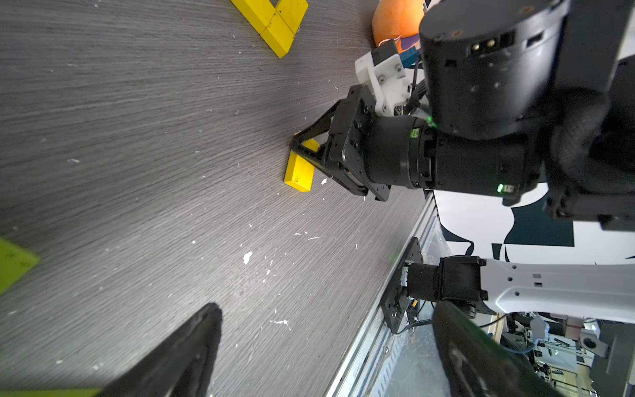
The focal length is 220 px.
1. I need to line up with the short yellow block seen at (278,36). How far sideways (centimeters)?
4.9 cm left
2. how far do I still have to push forward to be even with the short yellow block seen at (278,36)
Answer in centimeters.
23.0 cm
3. I want to point straight at the short yellow block seen at (278,36). In my camera view, up or down?
up
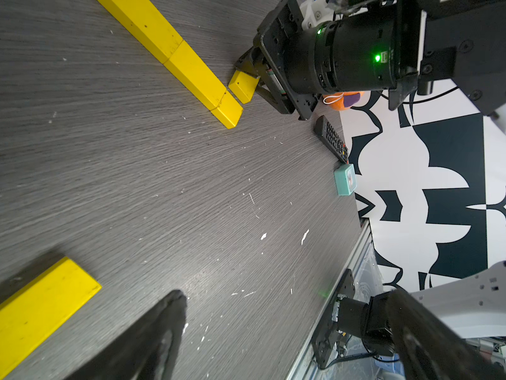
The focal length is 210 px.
4. I need to line up with the small yellow block seen at (243,85). How far sideways (centimeters)?
5.2 cm left
5. how far do I still have to push forward to be even with the small yellow block seen at (243,85)
Answer in centimeters.
23.7 cm
6. I want to point straight at the small yellow block seen at (243,85). In my camera view, up or down?
up
